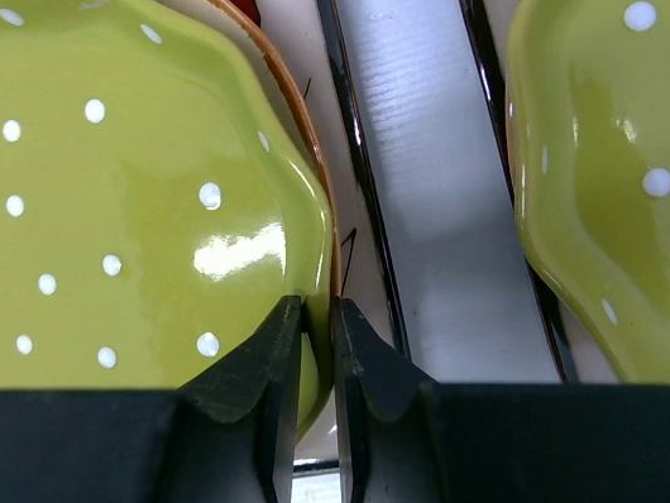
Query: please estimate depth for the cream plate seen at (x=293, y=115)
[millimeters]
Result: ~152 millimeters
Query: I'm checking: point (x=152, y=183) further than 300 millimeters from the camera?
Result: nope
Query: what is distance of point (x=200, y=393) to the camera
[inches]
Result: ~3.1 inches
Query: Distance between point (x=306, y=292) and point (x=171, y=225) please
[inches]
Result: ~2.0 inches
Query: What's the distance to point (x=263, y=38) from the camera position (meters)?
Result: ~0.151 meters
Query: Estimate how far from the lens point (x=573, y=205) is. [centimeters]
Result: ~13.2 centimeters
